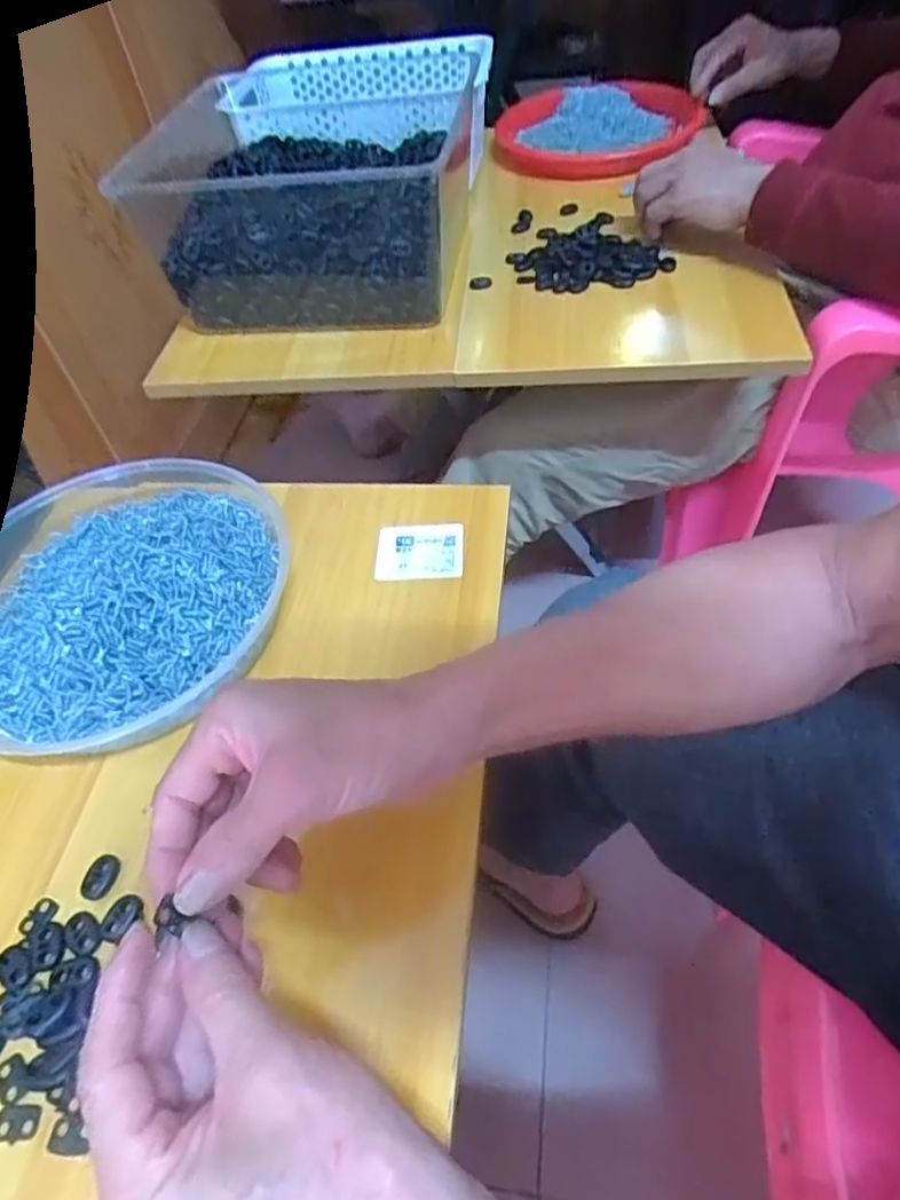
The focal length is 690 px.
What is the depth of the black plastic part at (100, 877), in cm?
34.9
